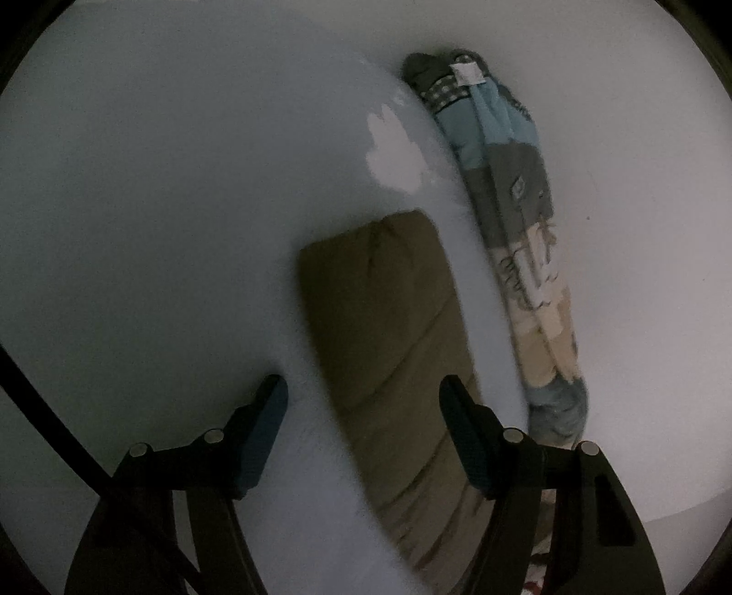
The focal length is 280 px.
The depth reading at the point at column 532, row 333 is 0.45 metres.
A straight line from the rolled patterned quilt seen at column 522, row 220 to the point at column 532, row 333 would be 0.20 metres long.
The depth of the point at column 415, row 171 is 0.28 metres.
